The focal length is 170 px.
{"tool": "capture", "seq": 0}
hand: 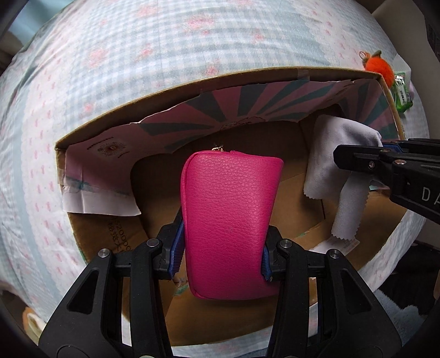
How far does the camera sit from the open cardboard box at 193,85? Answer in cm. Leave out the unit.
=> 8.4
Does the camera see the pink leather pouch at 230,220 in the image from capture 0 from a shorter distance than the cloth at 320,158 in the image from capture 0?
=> Yes.
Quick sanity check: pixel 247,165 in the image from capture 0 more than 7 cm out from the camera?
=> Yes.
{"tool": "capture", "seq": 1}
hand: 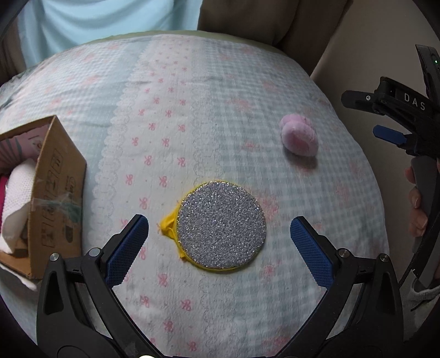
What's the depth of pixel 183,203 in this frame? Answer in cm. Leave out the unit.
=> 19.2
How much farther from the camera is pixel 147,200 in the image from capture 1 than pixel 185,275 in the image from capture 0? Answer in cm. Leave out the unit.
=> 3.1
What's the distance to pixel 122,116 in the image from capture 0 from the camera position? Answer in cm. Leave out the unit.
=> 8.3
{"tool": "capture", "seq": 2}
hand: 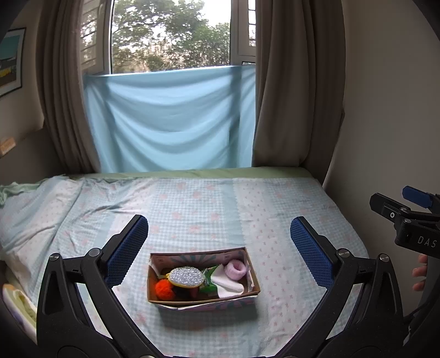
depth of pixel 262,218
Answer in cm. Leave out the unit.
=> 72.5
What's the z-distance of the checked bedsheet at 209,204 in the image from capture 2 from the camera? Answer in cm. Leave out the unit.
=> 80.3
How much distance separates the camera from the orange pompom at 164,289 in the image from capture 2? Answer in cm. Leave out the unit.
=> 39.1
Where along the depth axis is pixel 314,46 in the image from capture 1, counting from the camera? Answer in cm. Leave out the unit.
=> 51.8
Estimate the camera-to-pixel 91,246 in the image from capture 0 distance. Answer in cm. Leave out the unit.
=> 8.0
